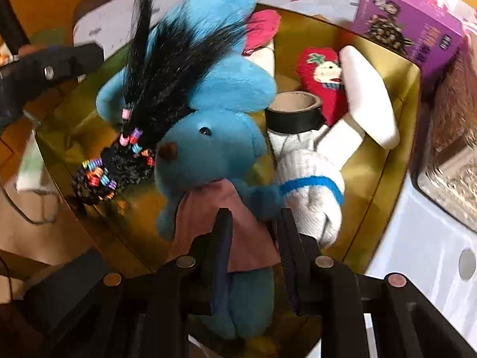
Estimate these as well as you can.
(1) Based on the photo, is the tape roll too wide to grip with fingers that open to 0.096 m?
Solution: No
(2) answer left or right: which way must the red sock move to be horizontally centred in the image?
Solution: Left
